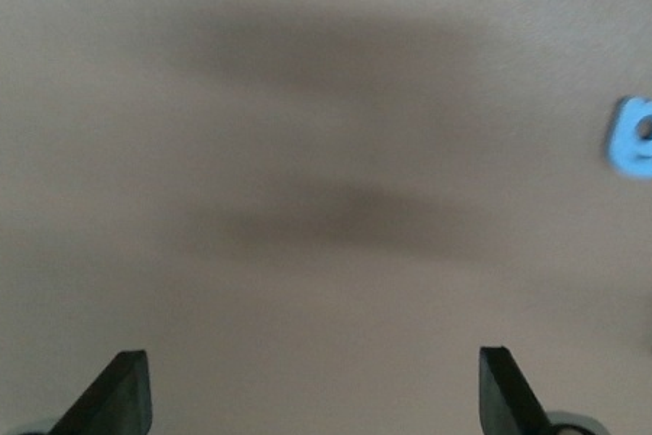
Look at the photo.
jaw tip to the small blue letter at (644, 135) distance ... 17.9 centimetres
